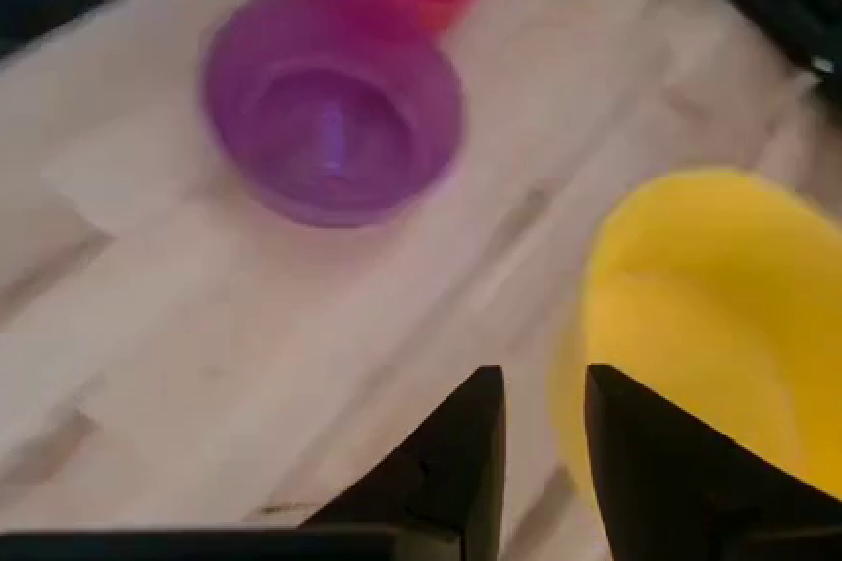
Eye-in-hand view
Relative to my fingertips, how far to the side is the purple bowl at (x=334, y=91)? 9.5 cm left
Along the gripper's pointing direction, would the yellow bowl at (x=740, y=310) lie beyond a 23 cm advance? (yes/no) no
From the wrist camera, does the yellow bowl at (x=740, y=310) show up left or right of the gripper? right
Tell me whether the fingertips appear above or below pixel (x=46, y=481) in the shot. above
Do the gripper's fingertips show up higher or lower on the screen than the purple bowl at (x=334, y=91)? lower
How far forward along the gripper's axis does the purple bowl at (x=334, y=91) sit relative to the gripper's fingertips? 25.6 cm
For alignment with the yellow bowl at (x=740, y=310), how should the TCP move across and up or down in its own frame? 7.6 cm right; 3.2 cm down
